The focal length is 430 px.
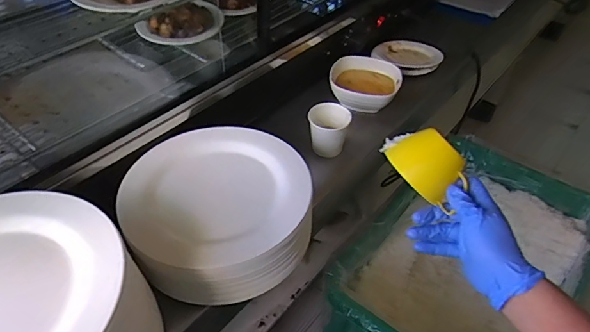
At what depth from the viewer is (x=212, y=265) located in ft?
1.612

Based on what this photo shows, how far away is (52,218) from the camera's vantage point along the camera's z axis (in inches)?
17.20

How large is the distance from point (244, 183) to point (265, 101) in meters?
0.267

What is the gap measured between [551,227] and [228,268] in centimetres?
72.4

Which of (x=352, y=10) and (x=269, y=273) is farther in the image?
(x=352, y=10)

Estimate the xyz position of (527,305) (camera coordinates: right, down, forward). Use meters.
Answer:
(0.223, 0.133, 0.415)

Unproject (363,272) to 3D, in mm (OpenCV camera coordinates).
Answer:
(130, 202, 826)

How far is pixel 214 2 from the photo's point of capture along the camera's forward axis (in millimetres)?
790

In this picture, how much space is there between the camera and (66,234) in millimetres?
426

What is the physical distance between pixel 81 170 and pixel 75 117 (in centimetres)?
10.5

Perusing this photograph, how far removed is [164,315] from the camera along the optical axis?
531mm

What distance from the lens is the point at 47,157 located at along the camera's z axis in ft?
1.950

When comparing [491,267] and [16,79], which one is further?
[16,79]

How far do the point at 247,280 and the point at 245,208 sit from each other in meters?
0.095

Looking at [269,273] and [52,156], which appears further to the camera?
[52,156]

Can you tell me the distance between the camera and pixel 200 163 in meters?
0.619

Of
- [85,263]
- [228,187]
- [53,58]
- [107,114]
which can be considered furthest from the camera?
[53,58]

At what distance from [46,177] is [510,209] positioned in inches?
34.83

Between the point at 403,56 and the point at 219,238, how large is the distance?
2.196 ft

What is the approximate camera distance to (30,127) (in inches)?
24.33

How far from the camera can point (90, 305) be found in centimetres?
37.2

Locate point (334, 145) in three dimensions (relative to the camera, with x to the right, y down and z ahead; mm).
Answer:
(67, -34, 723)

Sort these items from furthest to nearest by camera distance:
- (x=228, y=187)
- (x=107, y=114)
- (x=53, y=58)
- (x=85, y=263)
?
(x=53, y=58)
(x=107, y=114)
(x=228, y=187)
(x=85, y=263)
